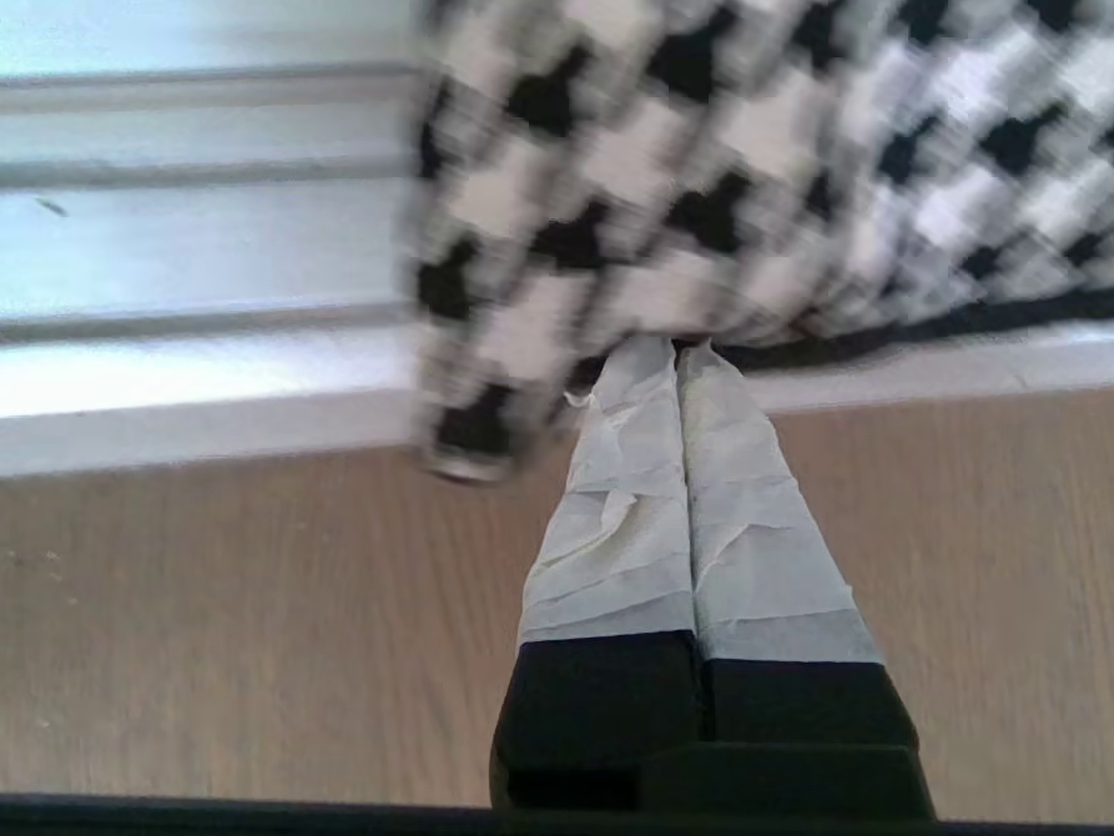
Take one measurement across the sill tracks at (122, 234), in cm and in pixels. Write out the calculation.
Actual span ≈ 10.8 cm
Edge pixels: (116, 84), (133, 463)
Span in the image = √((133 − 116)² + (463 − 84)²) = 379 px
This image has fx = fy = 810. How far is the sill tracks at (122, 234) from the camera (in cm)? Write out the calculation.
Distance from the camera = focal length × actual span / span in the image = 810 × 10.8 / 379 = 23.1 cm
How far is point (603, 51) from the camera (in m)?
0.114
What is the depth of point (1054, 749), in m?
0.298
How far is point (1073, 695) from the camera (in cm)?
30.1
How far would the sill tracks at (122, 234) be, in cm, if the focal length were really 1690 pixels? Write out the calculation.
Distance from the camera = focal length × actual span / span in the image = 1690 × 10.8 / 379 = 48.2 cm
